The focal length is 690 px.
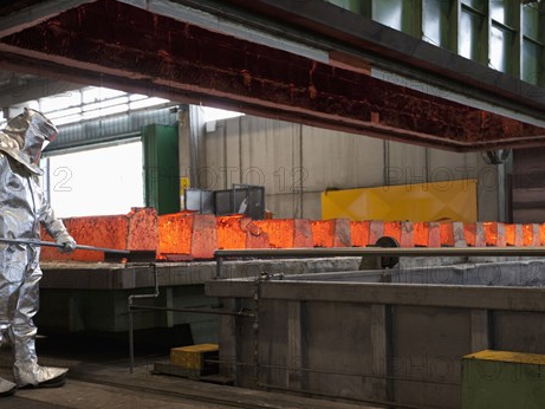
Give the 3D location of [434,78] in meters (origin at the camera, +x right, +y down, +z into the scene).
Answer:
(2.22, -1.72, 9.60)

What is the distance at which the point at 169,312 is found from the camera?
7005 mm

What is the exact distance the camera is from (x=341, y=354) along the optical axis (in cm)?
484

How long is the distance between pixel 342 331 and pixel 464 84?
6.39 m

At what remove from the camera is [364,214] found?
65.8ft

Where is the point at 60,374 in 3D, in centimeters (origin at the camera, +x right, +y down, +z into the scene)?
(-168, 134, 545)

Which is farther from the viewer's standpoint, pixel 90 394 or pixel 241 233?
pixel 241 233

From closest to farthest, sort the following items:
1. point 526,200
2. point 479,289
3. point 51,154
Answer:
1. point 479,289
2. point 526,200
3. point 51,154

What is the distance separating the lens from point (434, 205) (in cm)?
1854

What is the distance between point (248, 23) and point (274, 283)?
2853 mm

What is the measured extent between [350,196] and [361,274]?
14.4 meters

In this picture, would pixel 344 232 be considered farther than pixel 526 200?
No

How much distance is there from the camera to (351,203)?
20.4 meters

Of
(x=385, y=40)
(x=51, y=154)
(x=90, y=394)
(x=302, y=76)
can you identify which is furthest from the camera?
(x=51, y=154)

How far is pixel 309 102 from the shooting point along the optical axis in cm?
1056

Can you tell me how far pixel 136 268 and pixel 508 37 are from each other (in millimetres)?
7567

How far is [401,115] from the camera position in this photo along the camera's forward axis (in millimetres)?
12206

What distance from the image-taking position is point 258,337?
5.29 meters

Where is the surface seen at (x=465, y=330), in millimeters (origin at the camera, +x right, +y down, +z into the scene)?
(1194, 780, 4306)

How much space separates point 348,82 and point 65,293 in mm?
5522

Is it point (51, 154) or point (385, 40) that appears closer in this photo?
point (385, 40)

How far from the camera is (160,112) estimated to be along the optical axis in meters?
24.3

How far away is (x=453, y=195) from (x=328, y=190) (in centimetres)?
424
